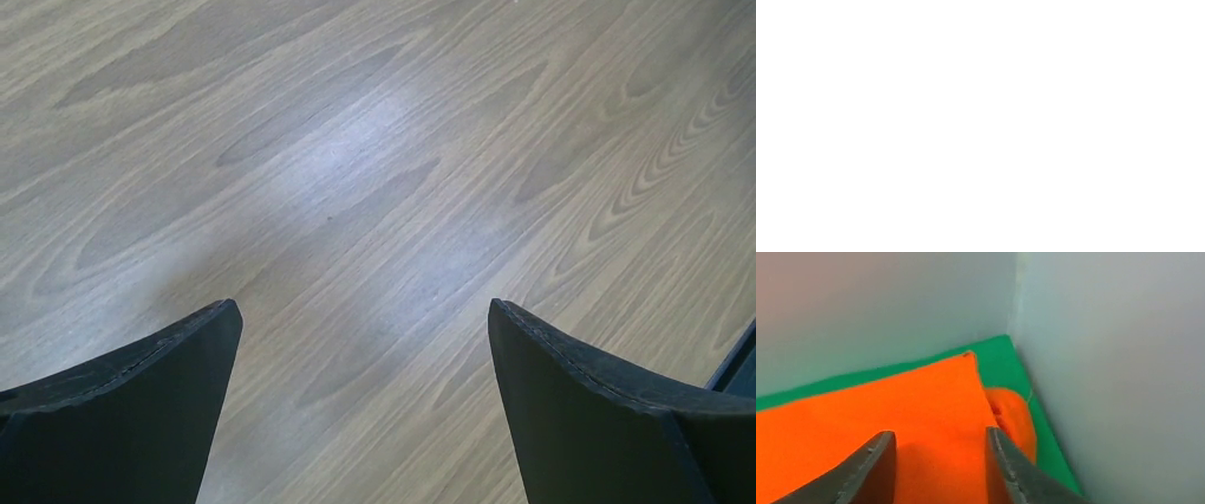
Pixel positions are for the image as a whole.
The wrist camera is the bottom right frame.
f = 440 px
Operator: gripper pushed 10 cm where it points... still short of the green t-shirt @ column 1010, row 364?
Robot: Nope.
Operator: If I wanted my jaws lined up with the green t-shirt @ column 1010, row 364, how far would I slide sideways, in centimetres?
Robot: right by 3.4
